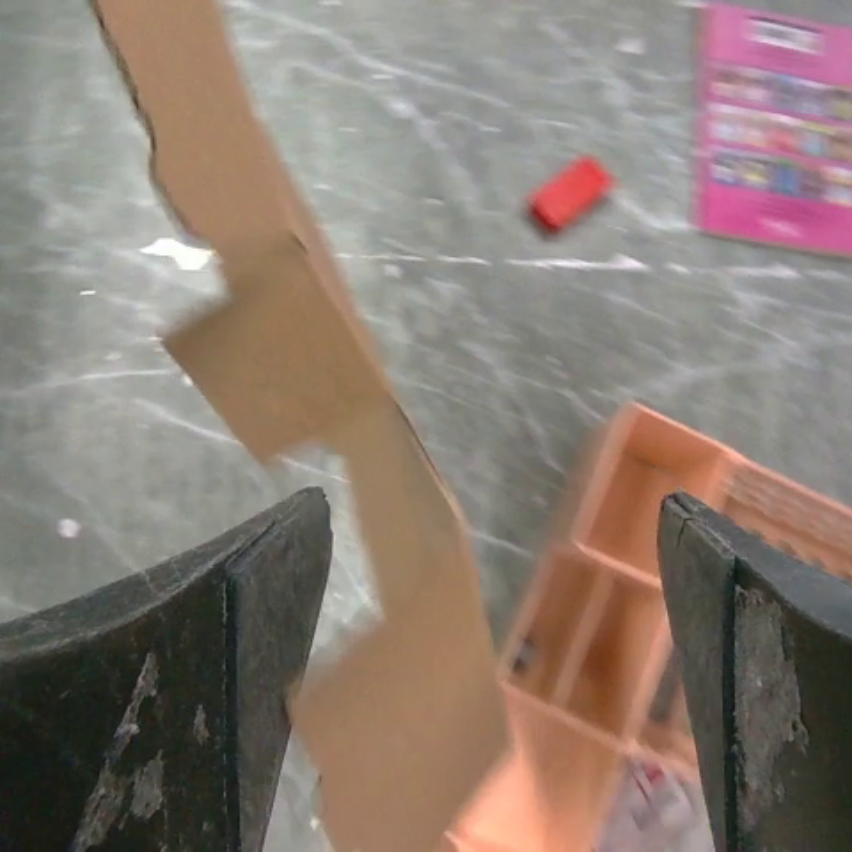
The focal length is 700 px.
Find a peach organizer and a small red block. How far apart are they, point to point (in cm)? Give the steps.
Peach organizer: pixel (591, 684), depth ~ 41.7 cm
Small red block: pixel (584, 181), depth ~ 48.1 cm
Gap in the image plane ~ 32.3 cm
Depth gap = 48.1 - 41.7 = 6.4 cm
Total distance = sqrt(gap in the image plane**2 + depth gap**2) = sqrt(32.3**2 + 6.4**2) = 32.9 cm
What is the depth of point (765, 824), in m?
0.09
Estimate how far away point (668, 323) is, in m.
0.49
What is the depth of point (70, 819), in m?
0.06
